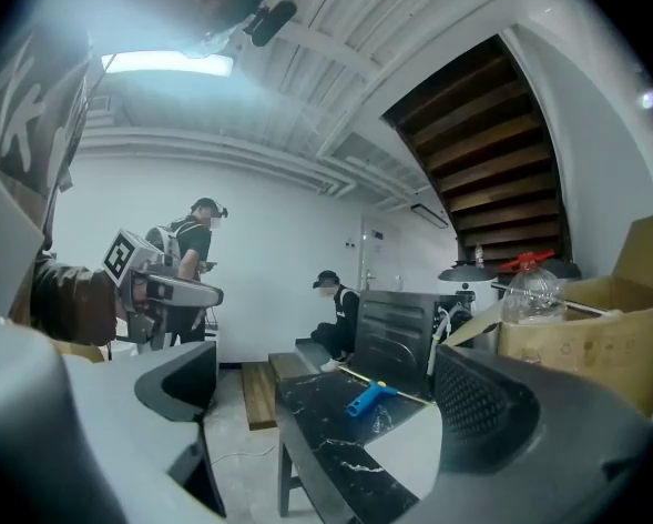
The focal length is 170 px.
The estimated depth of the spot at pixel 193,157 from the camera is 1.5m.
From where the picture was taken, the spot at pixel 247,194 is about 1.9m away.
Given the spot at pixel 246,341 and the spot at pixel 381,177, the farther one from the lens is the spot at pixel 381,177.
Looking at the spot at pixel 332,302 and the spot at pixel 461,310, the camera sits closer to the spot at pixel 461,310.
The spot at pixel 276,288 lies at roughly 2.0m from the camera.
